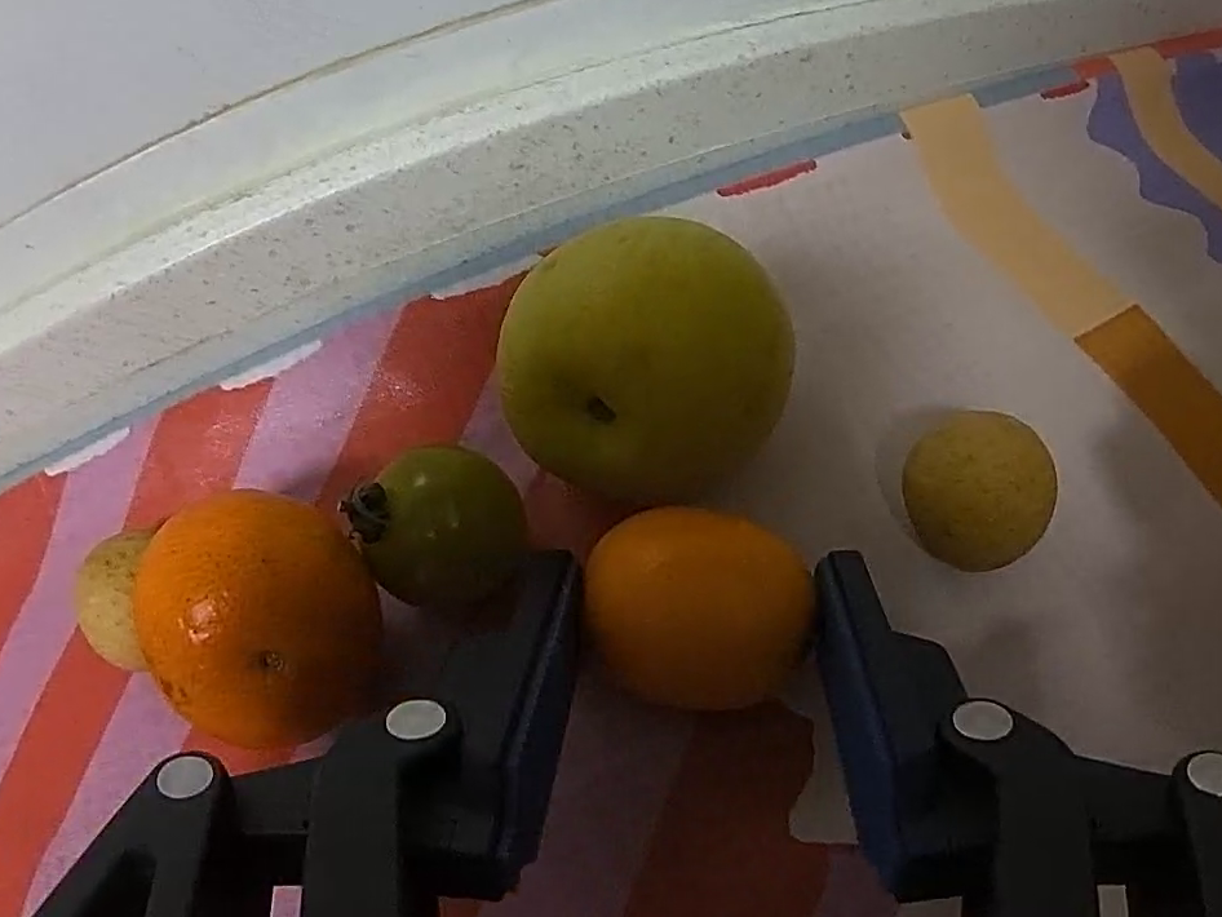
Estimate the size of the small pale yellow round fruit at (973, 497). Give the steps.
Physical size ≈ 2.6 cm
Edges: (942, 561), (1013, 419)
Size in the image = √((1013 − 942)² + (561 − 419)²) = 159 px
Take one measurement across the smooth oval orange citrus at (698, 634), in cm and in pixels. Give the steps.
Physical size ≈ 2.9 cm
Edges: (698, 508), (698, 712)
Size in the image = 712 − 508 = 204 px
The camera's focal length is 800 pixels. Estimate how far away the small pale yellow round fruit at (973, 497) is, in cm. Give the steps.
Distance from the camera = focal length × physical size / size in the image = 800 × 2.6 / 159 = 13.1 cm
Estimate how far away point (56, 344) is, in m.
0.127
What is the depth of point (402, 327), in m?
0.159
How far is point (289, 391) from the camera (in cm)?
15.1
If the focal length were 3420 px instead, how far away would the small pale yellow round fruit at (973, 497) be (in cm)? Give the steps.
Distance from the camera = focal length × physical size / size in the image = 3420 × 2.6 / 159 = 55.9 cm
